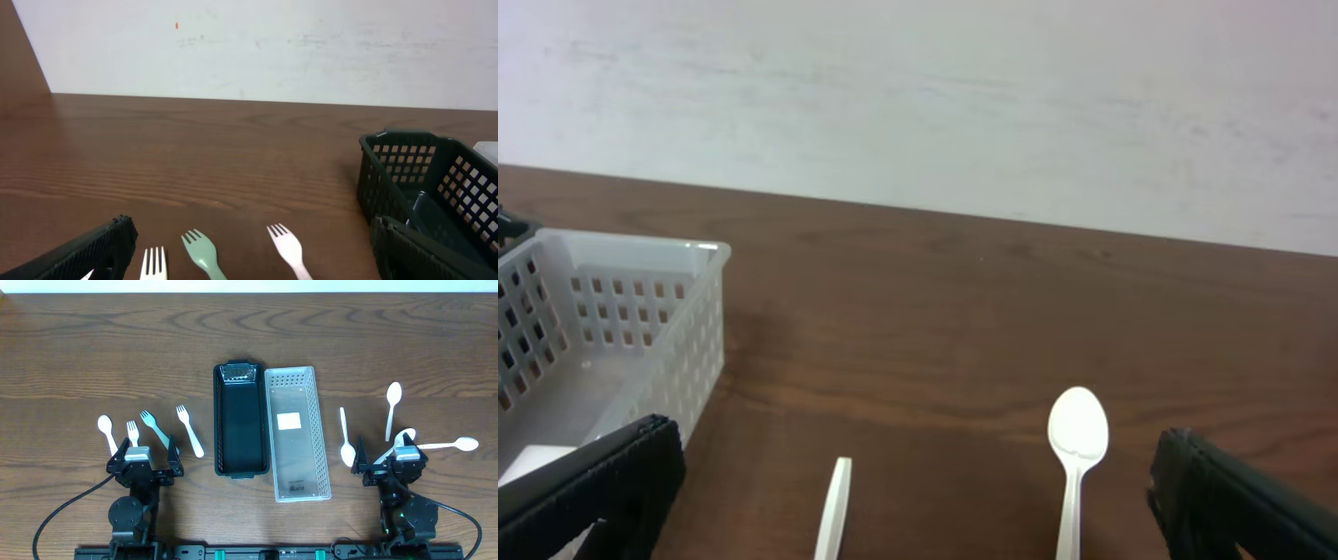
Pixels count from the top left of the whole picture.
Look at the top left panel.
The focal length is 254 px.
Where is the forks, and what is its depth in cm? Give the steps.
Location: (201, 253)
Edge pixels: (194, 263), (216, 251)
Apparent size = sqrt((216 - 194)^2 + (263 - 251)^2) = 25 px
Actual size: about 2.4 cm
Distance from the camera = focal length * actual size / apparent size = 254 * 2.4 / 25 = 24.4 cm
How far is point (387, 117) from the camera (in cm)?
55.2
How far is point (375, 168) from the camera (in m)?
0.270
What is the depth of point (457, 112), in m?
0.579
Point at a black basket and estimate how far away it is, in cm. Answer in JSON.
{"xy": [412, 175], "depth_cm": 33.6}
